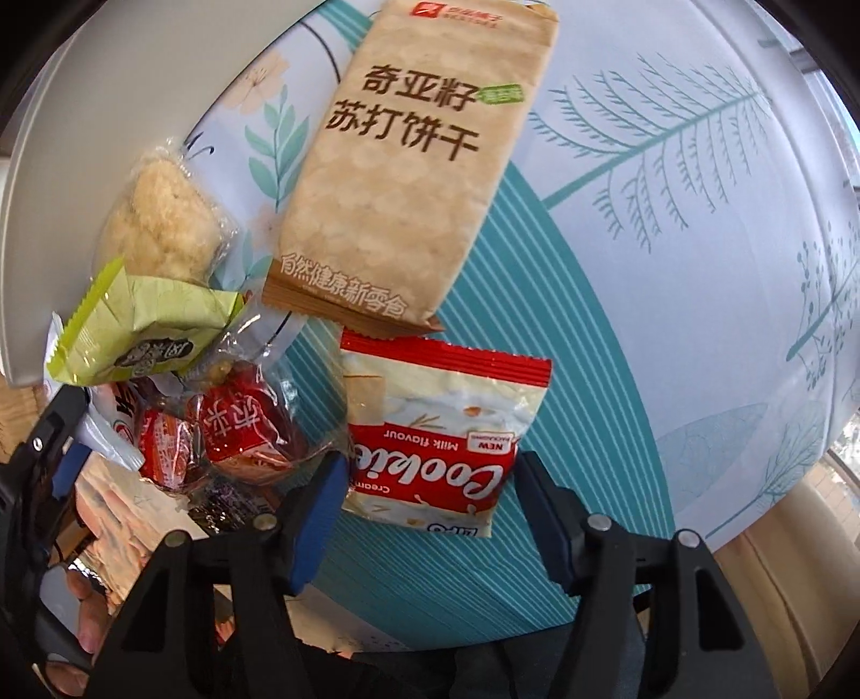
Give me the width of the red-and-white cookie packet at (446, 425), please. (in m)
0.058 m
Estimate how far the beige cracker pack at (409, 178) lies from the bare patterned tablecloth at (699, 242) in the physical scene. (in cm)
10.1 cm
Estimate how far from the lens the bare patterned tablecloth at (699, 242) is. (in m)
0.080 m
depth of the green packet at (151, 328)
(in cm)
6.8 cm
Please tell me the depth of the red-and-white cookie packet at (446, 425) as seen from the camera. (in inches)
4.1 in
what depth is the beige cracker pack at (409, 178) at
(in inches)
3.0 in
